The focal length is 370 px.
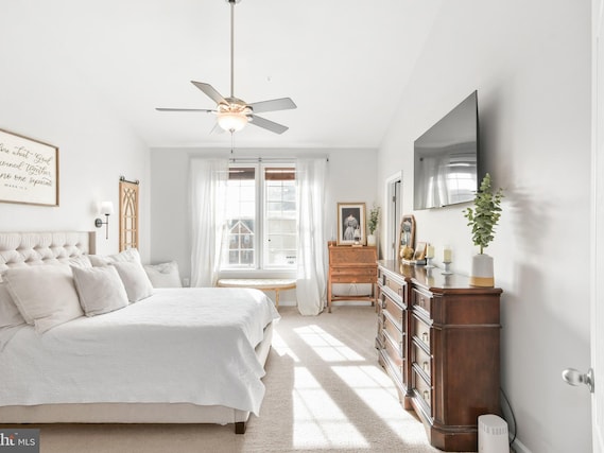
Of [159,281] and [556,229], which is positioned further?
[159,281]

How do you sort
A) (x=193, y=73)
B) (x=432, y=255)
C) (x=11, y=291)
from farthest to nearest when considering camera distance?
1. (x=193, y=73)
2. (x=432, y=255)
3. (x=11, y=291)

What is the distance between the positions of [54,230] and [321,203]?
352 cm

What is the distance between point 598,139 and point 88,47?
163 inches

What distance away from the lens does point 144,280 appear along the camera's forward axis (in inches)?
138

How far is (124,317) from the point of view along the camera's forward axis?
2609 mm

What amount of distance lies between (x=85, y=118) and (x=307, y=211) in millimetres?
3153

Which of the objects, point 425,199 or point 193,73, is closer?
point 425,199

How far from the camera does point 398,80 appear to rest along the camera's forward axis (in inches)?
164

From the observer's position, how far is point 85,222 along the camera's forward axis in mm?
4091

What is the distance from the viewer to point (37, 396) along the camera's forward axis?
2.30m

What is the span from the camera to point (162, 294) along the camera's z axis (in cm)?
356

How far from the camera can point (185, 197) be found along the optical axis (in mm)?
5883

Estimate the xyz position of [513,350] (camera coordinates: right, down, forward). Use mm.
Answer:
(1196, 703, 2064)

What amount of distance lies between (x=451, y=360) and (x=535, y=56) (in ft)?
5.46

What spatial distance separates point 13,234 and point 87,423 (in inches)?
62.9

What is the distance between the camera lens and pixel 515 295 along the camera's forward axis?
6.73 feet

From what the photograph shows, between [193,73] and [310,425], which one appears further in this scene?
[193,73]

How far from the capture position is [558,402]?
168cm

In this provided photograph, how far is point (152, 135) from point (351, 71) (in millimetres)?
3182

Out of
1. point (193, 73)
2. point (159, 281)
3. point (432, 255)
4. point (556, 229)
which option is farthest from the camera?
point (159, 281)

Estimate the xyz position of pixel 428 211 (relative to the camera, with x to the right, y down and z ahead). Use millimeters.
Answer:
(1200, -141, 3470)

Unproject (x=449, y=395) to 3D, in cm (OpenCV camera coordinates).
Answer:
(83, 95, 206)
